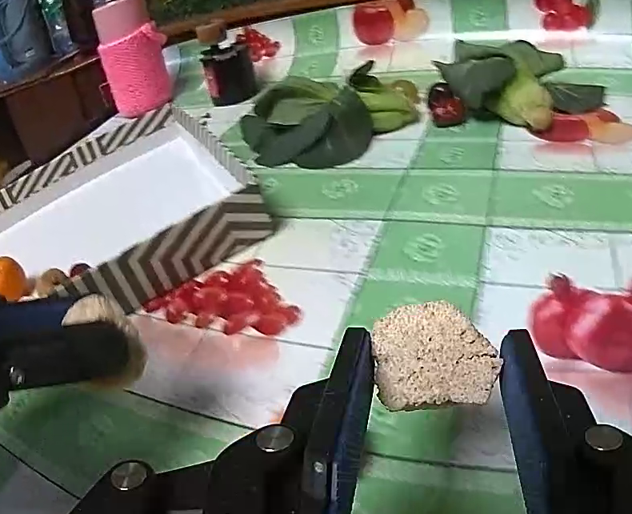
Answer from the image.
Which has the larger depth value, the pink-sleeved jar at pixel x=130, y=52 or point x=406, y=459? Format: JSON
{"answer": "pink-sleeved jar at pixel x=130, y=52"}
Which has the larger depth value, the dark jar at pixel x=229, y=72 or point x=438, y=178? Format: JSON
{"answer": "dark jar at pixel x=229, y=72"}
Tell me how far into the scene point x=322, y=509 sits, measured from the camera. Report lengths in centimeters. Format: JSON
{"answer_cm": 7.1}
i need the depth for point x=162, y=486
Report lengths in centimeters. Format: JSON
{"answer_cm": 8.0}
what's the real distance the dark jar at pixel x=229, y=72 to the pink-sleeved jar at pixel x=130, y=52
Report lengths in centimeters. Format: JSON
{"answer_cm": 14.0}
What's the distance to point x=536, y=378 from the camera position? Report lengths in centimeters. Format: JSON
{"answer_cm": 9.3}
